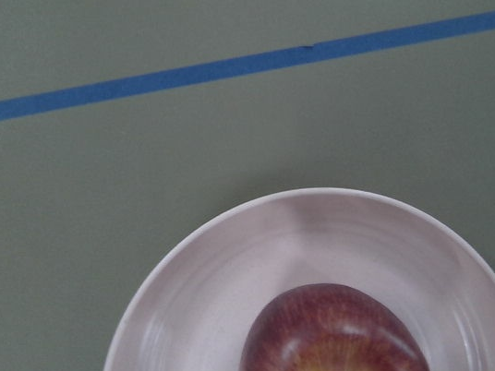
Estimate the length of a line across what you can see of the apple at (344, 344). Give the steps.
Real size ≈ 6.7 cm
Edge pixels: (245, 344), (416, 344)
Size in the image = 416 - 245 = 171 px
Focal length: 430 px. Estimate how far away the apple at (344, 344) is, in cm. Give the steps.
Distance from the camera = focal length * real size / size in the image = 430 * 6.7 / 171 = 16.8 cm
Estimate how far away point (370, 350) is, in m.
0.155
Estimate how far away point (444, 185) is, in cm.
23.0
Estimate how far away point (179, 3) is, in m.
0.228
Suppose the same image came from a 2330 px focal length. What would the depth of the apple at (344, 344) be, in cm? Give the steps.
Distance from the camera = focal length * real size / size in the image = 2330 * 6.7 / 171 = 91.3 cm
